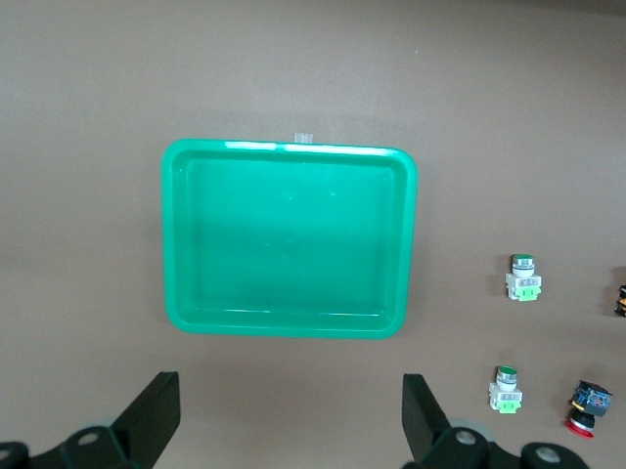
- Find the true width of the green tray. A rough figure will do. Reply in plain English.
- The green tray: about 0.33 meters.
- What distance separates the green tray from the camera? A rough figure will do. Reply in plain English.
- The green tray sits about 0.54 meters away.
